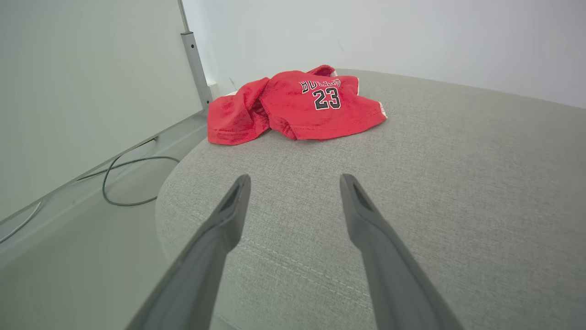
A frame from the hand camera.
What depth would a depth sensor at the camera report for the point at (428, 69)?
=> roughly 57.6 centimeters
Estimate the true distance between the point at (260, 149) and the point at (428, 69).
=> roughly 56.0 centimeters
Depth check: which is nearer the camera, the point at (432, 24) or the point at (159, 117)?
=> the point at (432, 24)
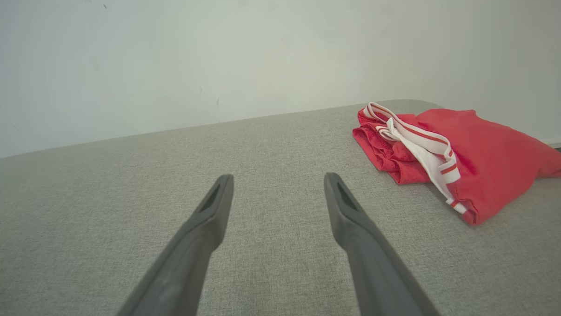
What depth would a depth sensor at the camera report for the point at (141, 263)?
=> roughly 19.3 centimeters
Estimate the true distance between the point at (274, 225) and the point at (299, 311).
=> roughly 7.7 centimeters
Depth check: which is nearer the camera, the point at (274, 225) or the point at (44, 105)?
=> the point at (274, 225)
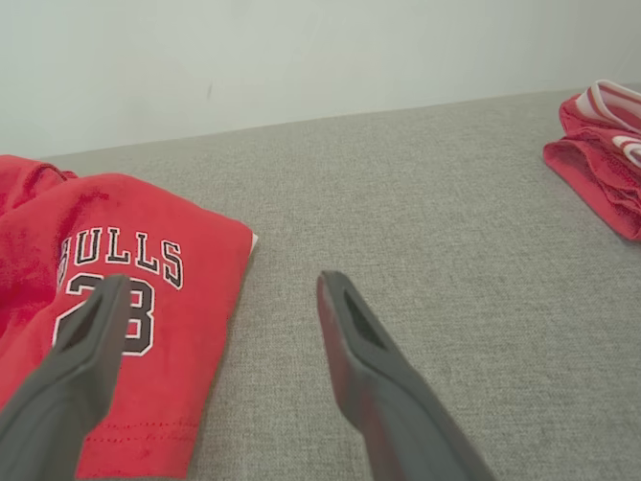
What depth would a depth sensor at the camera report for the point at (195, 439)?
=> roughly 17.0 centimeters
Estimate the true distance between the point at (296, 375) and the point at (195, 439).
=> roughly 4.8 centimeters
Depth check: which is nearer the camera, the point at (296, 375) or the point at (590, 465)?
=> the point at (590, 465)
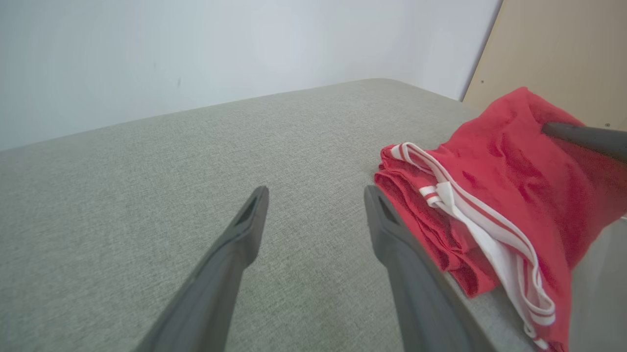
What depth would a depth sensor at the camera report for the point at (230, 47)?
=> roughly 48.7 centimeters
Estimate the true distance between the point at (230, 47) and the point at (496, 121).
=> roughly 49.4 centimeters
Depth check: which is nearer the camera, the point at (496, 121) or the point at (290, 117)?
=> the point at (496, 121)
